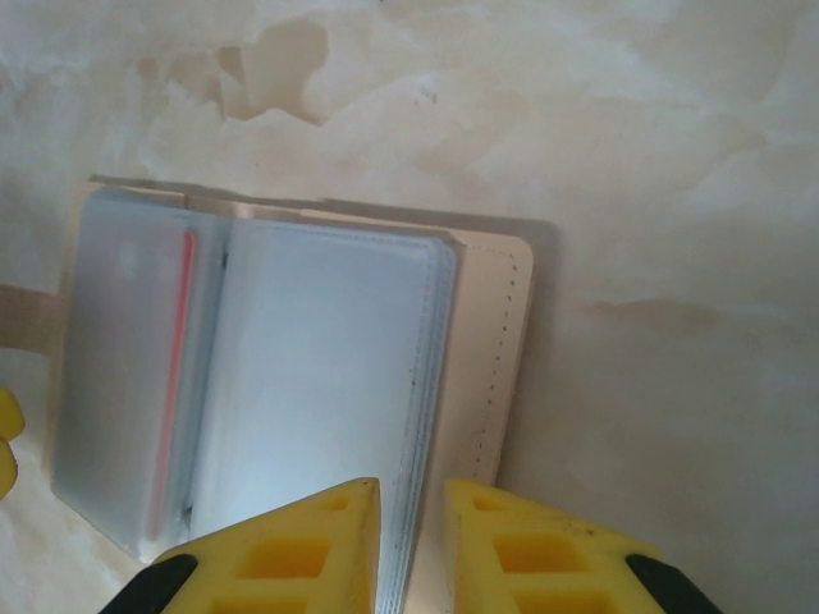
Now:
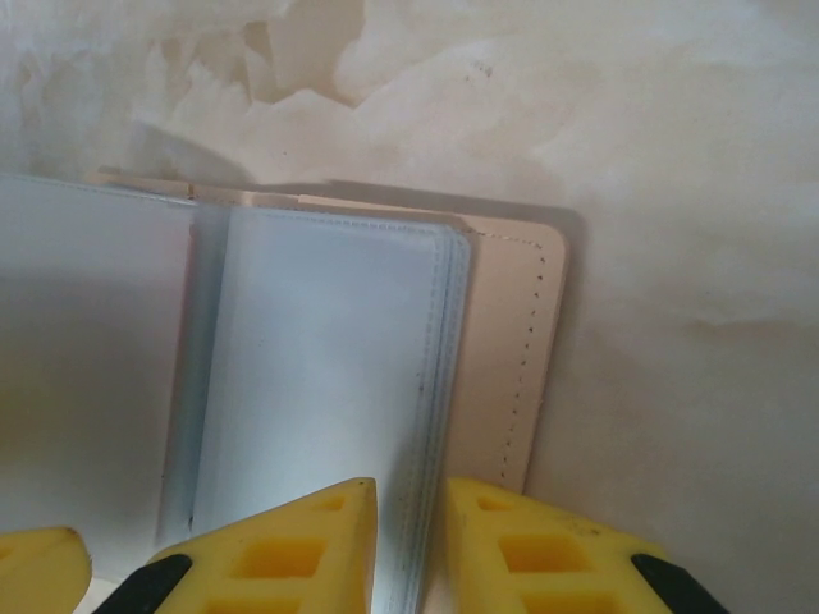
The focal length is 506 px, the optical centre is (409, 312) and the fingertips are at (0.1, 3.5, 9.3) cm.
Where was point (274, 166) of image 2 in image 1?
[247, 177]
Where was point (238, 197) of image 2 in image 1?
[233, 208]
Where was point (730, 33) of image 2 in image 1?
[620, 75]
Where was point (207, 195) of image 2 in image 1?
[203, 205]
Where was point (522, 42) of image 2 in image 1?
[461, 75]
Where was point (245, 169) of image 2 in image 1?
[220, 179]
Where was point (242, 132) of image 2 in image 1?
[217, 145]
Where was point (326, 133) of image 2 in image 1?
[295, 148]
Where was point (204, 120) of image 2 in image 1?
[180, 134]
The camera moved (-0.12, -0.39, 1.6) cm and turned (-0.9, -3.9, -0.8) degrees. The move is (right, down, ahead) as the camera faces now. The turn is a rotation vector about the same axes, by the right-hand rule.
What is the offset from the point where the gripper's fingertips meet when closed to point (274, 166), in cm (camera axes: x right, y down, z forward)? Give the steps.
In image 1: (247, 177)
Lens distortion: small, but there's too little parallax to triangulate reliably
Depth ≈ 12.3 cm
Right of the camera = (x − centre x) × depth / focal length = (274 − 409) × 12.3 / 506 = -3.3 cm
Down from the camera = (y − centre y) × depth / focal length = (166 − 312) × 12.3 / 506 = -3.5 cm
Offset = (right, down, depth) − fingertips = (-3.3, -3.5, 12.3) − (0.1, 3.5, 9.3) = (-3.4, -7.0, 3.0) cm
Between the fingers? no
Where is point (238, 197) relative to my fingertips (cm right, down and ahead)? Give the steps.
In image 1: (233, 208)
Lens distortion: too large to triangulate
Depth ≈ 12.9 cm
Right of the camera = (x − centre x) × depth / focal length = (238 − 409) × 12.9 / 506 = -4.4 cm
Down from the camera = (y − centre y) × depth / focal length = (197 − 312) × 12.9 / 506 = -2.9 cm
Offset = (right, down, depth) − fingertips = (-4.4, -2.9, 12.9) − (0.1, 3.5, 9.3) = (-4.5, -6.4, 3.6) cm
Between the fingers? no
